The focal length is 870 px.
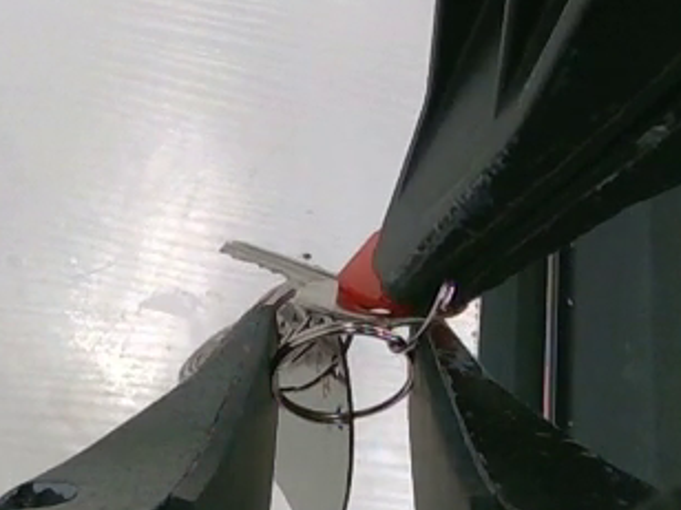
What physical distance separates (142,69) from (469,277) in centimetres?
24.2

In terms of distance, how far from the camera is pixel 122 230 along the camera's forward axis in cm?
31.4

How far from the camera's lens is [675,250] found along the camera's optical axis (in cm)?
37.0

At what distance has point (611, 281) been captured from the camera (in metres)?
0.360

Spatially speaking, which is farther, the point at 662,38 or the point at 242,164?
the point at 242,164

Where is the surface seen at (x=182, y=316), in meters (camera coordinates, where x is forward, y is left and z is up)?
(0.311, 0.056, -0.022)

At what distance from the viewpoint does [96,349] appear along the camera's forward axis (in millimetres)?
301

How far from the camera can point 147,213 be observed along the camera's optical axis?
31.9 centimetres

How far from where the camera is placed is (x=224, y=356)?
122 millimetres

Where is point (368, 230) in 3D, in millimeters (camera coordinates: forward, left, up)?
(339, -11, 10)

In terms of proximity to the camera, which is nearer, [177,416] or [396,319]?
[177,416]

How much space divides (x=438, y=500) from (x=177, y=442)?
29mm

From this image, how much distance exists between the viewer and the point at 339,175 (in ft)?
1.126

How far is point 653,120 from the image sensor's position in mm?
96

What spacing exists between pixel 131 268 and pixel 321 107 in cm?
10.0

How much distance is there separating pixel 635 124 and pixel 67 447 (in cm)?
24.2
